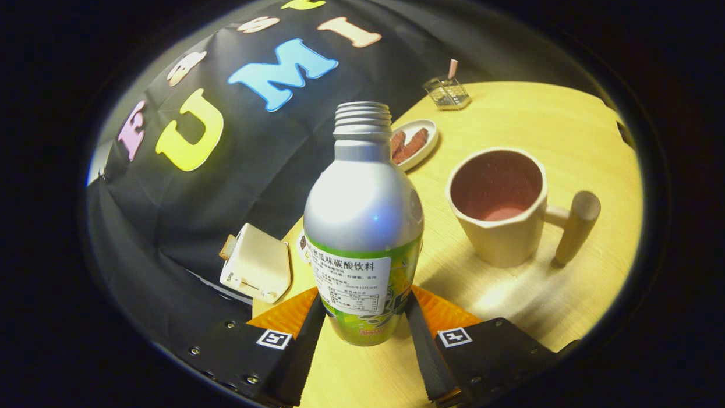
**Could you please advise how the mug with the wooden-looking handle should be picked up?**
It would be best to grip it securely by its handle and keep it upright so that anything inside doesn't spill.

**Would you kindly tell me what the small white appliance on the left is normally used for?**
It looks like a toaster, which is normally used for browning slices of bread.

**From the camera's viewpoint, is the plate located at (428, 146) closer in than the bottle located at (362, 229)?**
No.

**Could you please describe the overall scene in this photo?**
A wide-angle view shows a light wooden table with several items on it, in front of dark fabric decorated with colourful letters. A two-fingered gripper with orange parts and black-and-white markers reaches in from the bottom, around a silver container with a green label. The rounded edges of the view are surrounded by black.

